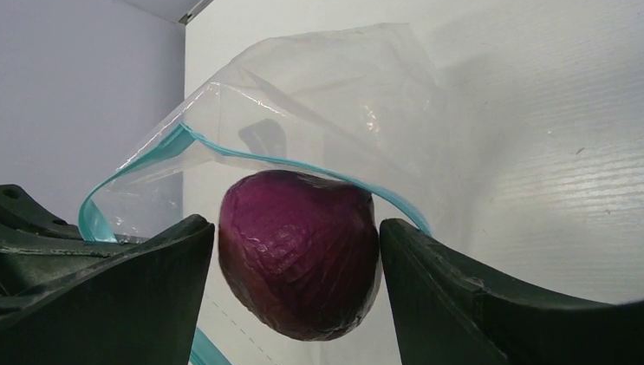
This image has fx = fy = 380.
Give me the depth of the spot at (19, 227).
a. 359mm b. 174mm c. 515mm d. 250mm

b.

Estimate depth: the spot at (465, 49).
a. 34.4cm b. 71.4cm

a.

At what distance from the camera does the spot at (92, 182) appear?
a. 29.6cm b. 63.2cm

b.

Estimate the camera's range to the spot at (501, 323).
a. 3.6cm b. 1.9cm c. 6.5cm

c.

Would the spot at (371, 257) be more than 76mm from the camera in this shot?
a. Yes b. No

a.

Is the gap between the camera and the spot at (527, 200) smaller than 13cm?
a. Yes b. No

b.

